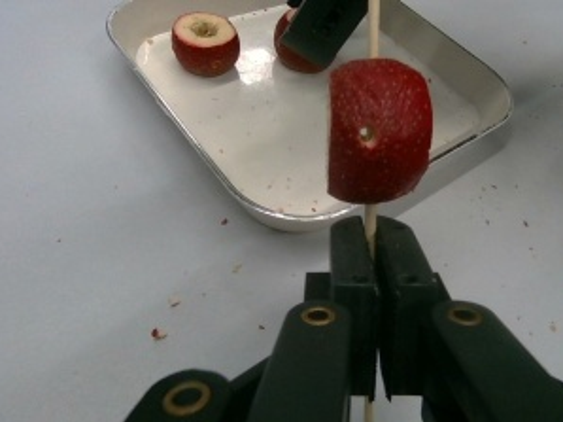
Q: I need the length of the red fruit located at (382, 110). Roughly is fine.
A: ~3 cm.
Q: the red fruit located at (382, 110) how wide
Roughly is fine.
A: ~2 cm.
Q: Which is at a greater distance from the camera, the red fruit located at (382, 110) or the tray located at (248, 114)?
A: The tray.
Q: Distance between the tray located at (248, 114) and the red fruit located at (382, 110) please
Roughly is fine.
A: ~12 cm.
